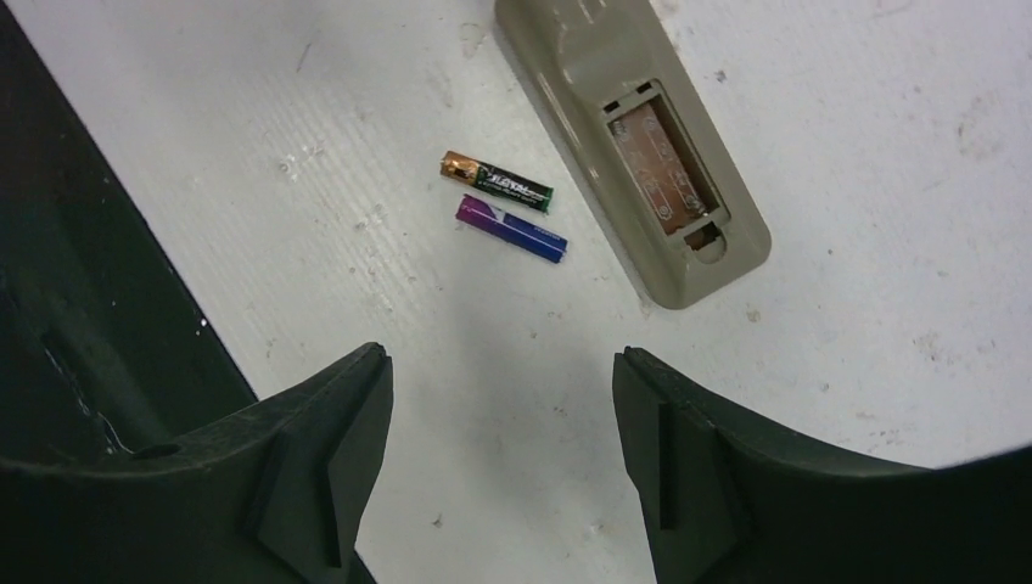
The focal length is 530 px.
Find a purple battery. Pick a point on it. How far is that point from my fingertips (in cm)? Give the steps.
Where the fingertips would meet: at (501, 356), depth ≈ 14.9 cm
Purple battery: at (478, 213), depth ≈ 19.7 cm
Ahead = object depth − fingertip depth = 19.7 − 14.9 = 4.8 cm
Right of the fingertips ≈ -0.9 cm
Down from the fingertips ≈ -4.7 cm
Distance = √(ahead² + right² + down²) = √(4.8² + (-0.9)² + (-4.7)²) = 6.8 cm
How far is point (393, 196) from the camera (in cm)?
20.5
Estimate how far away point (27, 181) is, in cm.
20.2
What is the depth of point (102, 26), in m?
0.196
